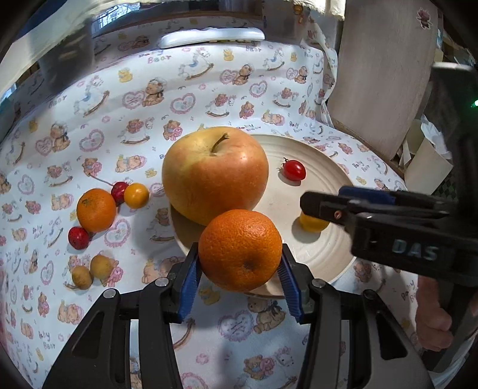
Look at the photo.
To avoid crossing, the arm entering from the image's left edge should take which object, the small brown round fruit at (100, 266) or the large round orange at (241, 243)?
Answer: The small brown round fruit
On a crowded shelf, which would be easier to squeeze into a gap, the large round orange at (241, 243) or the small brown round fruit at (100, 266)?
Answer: The small brown round fruit
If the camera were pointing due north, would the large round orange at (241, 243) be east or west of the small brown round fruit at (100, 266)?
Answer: East
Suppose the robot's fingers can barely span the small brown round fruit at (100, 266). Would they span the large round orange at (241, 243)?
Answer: No
